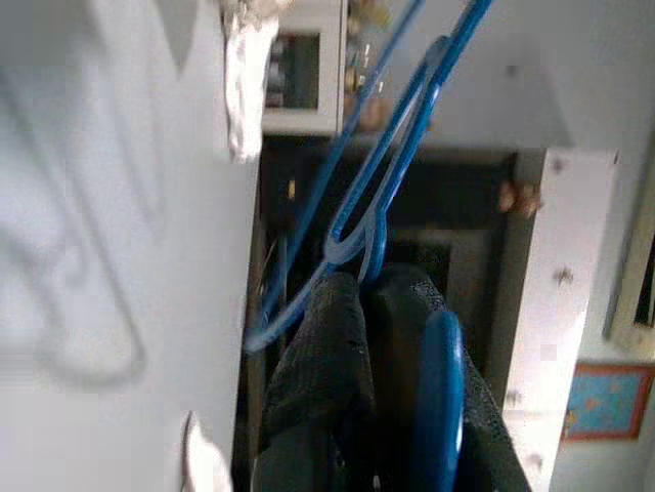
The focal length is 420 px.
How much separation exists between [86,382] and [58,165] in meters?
0.12

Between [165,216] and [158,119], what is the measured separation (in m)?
0.08

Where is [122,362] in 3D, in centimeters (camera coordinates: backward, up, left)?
(-27.9, -8.2, 13.7)

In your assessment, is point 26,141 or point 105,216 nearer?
point 26,141

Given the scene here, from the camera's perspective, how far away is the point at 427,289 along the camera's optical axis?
3.12 inches

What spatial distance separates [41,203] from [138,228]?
0.361ft

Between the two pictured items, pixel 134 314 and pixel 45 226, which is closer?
pixel 45 226

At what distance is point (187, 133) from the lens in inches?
16.24

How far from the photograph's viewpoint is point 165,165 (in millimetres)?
351

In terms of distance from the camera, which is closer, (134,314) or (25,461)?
(25,461)

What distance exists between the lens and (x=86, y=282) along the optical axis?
231 millimetres

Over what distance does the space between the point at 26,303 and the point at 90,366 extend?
0.07 m

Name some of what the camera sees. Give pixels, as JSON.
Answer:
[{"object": "blue wire", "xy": [394, 154]}]

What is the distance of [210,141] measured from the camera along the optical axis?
0.52m

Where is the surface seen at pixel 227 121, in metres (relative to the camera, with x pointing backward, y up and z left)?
(-0.617, 0.177, 0.147)

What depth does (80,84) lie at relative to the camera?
0.22m

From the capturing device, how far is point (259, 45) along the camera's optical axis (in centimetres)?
61.0

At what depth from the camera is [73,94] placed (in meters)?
0.21
